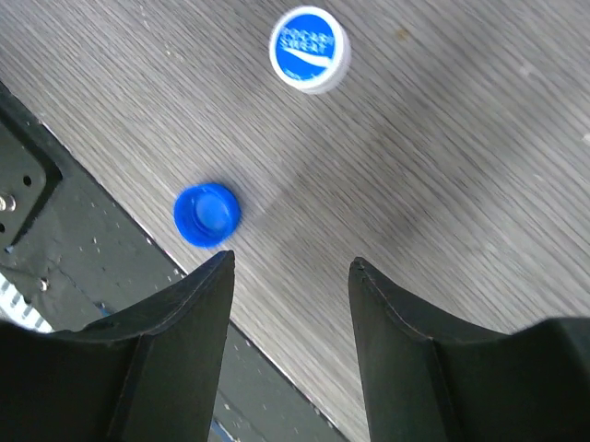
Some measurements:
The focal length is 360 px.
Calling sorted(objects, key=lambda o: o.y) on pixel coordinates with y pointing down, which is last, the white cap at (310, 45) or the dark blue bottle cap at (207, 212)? the dark blue bottle cap
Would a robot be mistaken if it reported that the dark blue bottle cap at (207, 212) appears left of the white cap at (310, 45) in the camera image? no
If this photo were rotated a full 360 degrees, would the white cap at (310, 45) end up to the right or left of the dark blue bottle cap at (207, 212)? right
